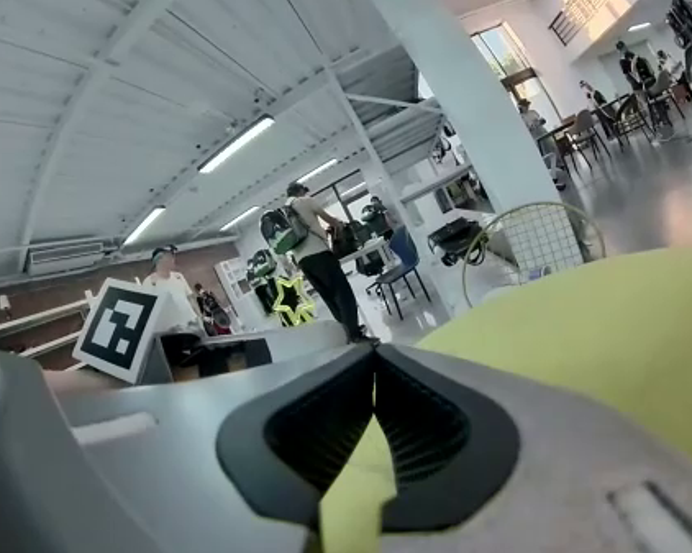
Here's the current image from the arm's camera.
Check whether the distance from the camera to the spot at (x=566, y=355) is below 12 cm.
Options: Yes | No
No
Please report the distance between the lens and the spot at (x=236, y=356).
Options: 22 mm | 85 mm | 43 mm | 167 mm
167 mm
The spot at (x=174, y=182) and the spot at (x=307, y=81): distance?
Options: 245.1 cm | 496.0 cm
245.1 cm
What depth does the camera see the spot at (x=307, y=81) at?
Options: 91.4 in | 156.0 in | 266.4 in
91.4 in
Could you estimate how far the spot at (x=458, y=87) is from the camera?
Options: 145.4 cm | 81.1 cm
81.1 cm
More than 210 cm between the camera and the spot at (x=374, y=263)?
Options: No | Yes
Yes
